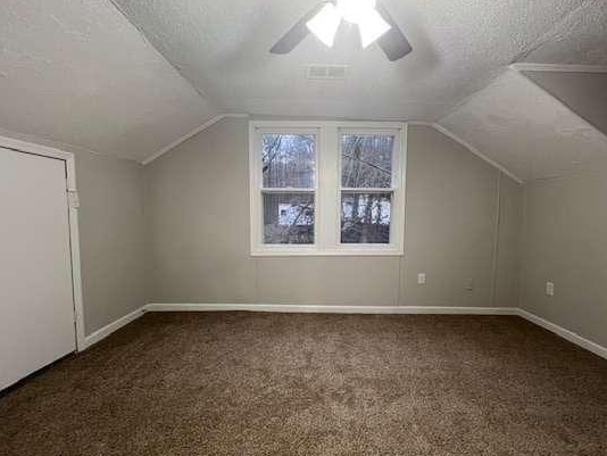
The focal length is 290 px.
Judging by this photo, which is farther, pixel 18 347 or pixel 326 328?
pixel 326 328

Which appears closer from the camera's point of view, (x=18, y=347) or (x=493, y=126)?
(x=18, y=347)

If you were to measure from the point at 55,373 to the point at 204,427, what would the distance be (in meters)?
1.46

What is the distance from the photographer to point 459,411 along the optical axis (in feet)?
5.56

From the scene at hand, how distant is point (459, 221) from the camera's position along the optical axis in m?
3.35

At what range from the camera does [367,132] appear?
3481 mm

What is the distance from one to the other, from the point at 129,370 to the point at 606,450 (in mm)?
3063

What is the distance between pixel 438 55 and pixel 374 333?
7.93 feet

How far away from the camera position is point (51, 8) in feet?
5.10

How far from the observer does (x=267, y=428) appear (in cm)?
163

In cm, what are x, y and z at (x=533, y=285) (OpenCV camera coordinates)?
(260, 66, 308)

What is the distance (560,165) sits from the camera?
264cm

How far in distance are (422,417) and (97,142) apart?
11.0 feet

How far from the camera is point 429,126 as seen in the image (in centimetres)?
337

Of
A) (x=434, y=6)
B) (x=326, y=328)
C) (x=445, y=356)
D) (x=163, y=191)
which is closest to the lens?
(x=434, y=6)

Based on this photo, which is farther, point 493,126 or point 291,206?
point 291,206

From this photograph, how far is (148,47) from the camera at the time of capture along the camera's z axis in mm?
2025

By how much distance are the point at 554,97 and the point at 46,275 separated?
4.04 metres

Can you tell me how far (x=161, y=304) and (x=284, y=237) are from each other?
168cm

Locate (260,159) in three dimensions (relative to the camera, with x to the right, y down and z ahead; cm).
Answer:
(-49, -80, 360)

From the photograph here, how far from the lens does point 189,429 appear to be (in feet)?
5.42

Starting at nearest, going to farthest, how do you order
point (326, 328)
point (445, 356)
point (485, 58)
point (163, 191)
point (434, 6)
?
point (434, 6)
point (485, 58)
point (445, 356)
point (326, 328)
point (163, 191)

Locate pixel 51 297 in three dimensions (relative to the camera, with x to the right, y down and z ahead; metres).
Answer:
(-1.97, 0.56, 2.46)
